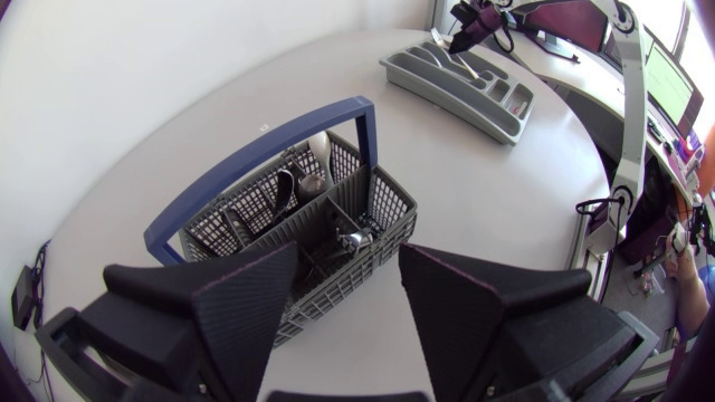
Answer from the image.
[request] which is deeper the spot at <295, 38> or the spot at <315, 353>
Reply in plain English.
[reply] Ranking the spot at <295, 38> and the spot at <315, 353> by depth, the farther comes out as the spot at <295, 38>.
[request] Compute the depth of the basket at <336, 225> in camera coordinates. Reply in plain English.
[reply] The basket at <336, 225> is at a depth of 10.7 inches.
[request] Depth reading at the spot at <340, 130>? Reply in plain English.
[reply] Looking through the camera, the spot at <340, 130> is about 19.0 inches away.
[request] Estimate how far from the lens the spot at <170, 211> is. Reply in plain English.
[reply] The spot at <170, 211> appears at a camera distance of 5.4 inches.
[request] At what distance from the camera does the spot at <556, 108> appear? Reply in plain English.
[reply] Looking through the camera, the spot at <556, 108> is about 21.6 inches away.
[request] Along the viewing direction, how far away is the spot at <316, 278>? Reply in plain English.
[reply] The estimated depth of the spot at <316, 278> from the camera is 10.8 inches.
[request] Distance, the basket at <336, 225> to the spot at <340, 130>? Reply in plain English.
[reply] The distance of the basket at <336, 225> from the spot at <340, 130> is about 10.1 inches.
